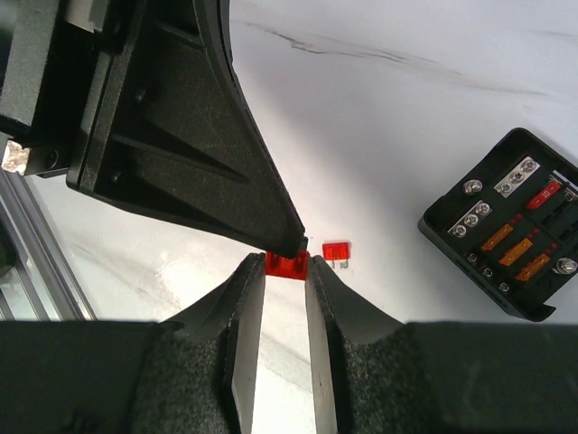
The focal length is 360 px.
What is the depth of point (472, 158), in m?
0.252
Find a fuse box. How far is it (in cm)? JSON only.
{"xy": [504, 225], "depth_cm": 21.6}
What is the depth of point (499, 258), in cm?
21.3
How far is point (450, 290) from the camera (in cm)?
24.0
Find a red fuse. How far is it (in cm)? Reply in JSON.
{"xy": [554, 185], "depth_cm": 20.8}
